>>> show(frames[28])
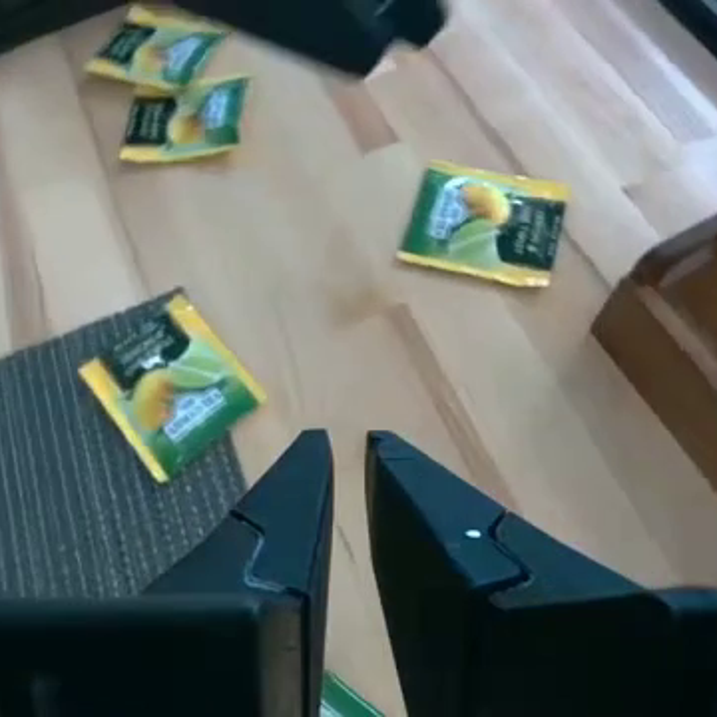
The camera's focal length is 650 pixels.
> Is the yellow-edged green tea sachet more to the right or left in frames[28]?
right
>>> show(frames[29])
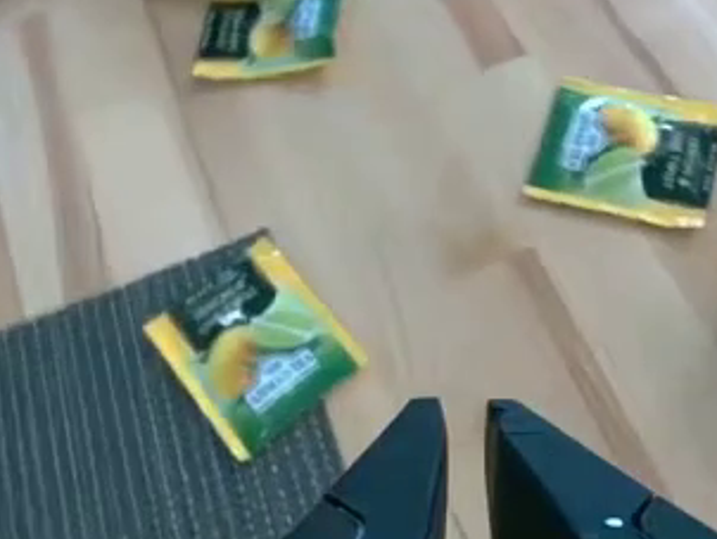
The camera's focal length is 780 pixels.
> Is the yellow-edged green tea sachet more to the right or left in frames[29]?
right
